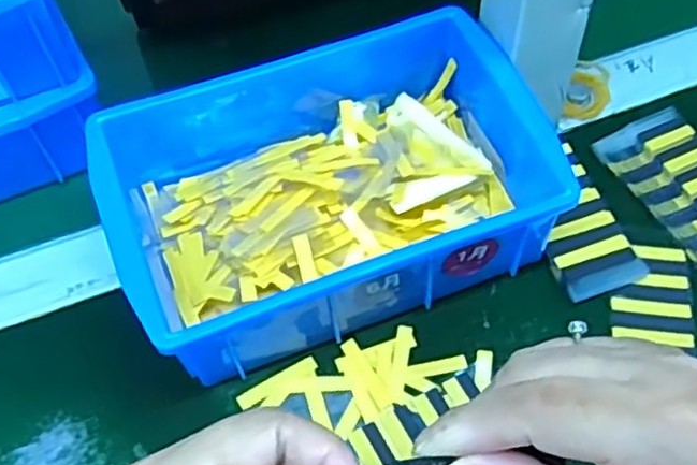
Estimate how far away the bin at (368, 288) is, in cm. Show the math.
Edge pixels: (115, 270), (546, 111)
Actual span ≈ 22.9 cm
Apparent span = √((546 - 115)² + (270 - 111)²) = 459 px
Focal length ≈ 770 px
Distance from the camera = focal length × actual span / apparent span = 770 × 22.9 / 459 = 38.4 cm
